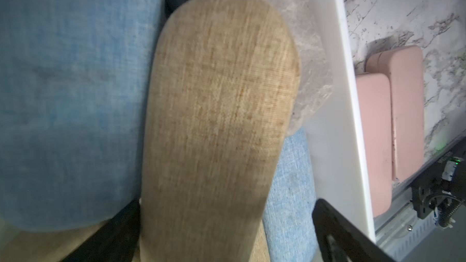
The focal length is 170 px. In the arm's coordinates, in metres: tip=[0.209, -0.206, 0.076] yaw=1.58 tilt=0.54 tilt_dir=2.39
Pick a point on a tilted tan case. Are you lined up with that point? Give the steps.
Tilted tan case: pixel (220, 113)
Where the gripper would land: (223, 207)
Error right in the image ≈ -0.009 m
Error up in the image ≈ 0.050 m
Image right, in the arm's axes = (cos(yaw), sin(yaw)) = (cos(1.58), sin(1.58)) = (-0.009, 1.000)
Image up, in the arm's axes = (-sin(yaw), cos(yaw)) = (-1.000, -0.009)
Move = error right × image right + error up × image up = -0.009 × (-0.009, 1.000) + 0.050 × (-1.000, -0.009) = (-0.050, -0.009) m
Target = tip + move = (0.209, -0.206) + (-0.050, -0.009) = (0.159, -0.215) m
Distance to move = √((-0.050)² + (-0.009)²) = 0.051 m
Lined up (within 0.02 m)? 0.051 ≥ 0.02, so no
